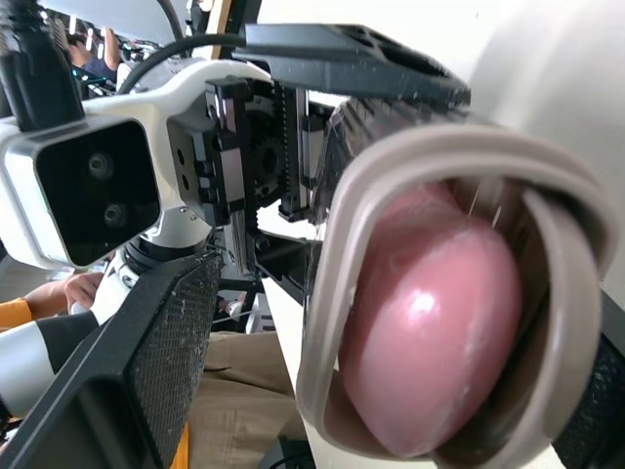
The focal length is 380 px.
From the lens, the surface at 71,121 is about 4.3 inches away.
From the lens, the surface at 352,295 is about 2.3 inches away.
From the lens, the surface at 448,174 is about 2.2 inches away.
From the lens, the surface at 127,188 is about 5.0 inches away.
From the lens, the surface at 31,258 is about 4.4 inches away.
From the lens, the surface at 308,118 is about 5.6 inches away.
